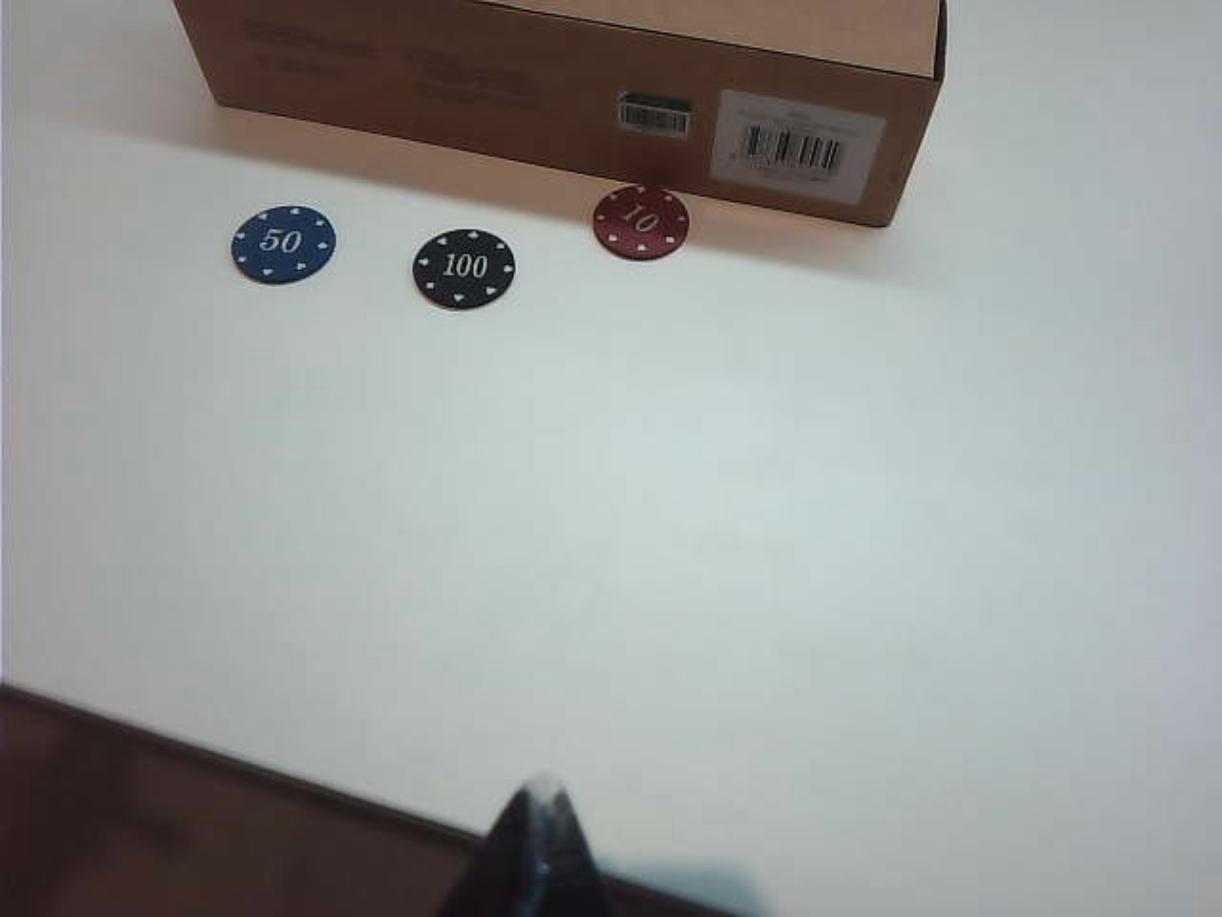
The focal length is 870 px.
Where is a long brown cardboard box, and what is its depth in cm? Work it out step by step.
Pixel: (556, 86)
Endpoints: (266, 113), (932, 113)
Apparent size = 932 - 266 = 666 px
Actual size ≈ 27.0 cm
Depth = focal length * actual size / apparent size = 870 * 27.0 / 666 = 35.3 cm
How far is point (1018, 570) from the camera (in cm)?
27.4
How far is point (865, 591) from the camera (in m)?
0.269
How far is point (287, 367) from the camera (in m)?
0.308
